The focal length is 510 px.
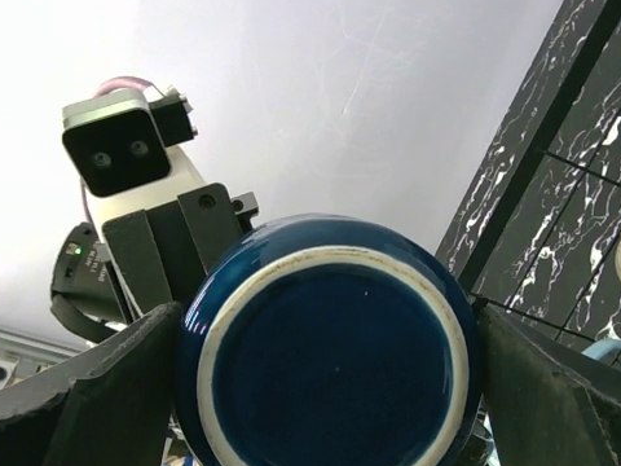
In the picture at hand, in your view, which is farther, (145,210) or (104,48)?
(104,48)

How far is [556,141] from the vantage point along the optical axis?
579 millimetres

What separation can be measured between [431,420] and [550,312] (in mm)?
421

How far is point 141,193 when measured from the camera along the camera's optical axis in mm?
257

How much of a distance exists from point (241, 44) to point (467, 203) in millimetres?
395

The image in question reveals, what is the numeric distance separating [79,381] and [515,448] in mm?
92

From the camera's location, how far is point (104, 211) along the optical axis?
0.254 m

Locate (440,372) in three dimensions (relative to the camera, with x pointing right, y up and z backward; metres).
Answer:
(0.032, -0.034, -0.122)

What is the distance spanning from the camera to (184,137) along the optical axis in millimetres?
257

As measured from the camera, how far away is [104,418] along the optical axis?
0.300ft

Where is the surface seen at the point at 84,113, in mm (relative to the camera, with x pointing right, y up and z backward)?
(-104, 55, -239)

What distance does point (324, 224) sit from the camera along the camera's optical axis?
12.7 centimetres

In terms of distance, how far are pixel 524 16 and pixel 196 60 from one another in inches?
18.39

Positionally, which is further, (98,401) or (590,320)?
(590,320)

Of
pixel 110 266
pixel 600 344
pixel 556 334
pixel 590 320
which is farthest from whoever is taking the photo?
pixel 556 334

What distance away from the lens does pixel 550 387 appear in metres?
0.092

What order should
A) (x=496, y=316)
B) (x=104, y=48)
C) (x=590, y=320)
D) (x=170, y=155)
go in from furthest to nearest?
(x=104, y=48)
(x=590, y=320)
(x=170, y=155)
(x=496, y=316)

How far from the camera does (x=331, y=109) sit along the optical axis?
0.744 metres

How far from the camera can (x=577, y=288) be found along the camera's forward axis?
1.524 ft

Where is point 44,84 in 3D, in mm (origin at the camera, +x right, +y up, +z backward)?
(-364, 203, -716)

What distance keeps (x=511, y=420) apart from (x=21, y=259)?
0.842m

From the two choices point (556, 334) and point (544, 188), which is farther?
point (544, 188)

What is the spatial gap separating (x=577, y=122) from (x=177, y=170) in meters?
0.477
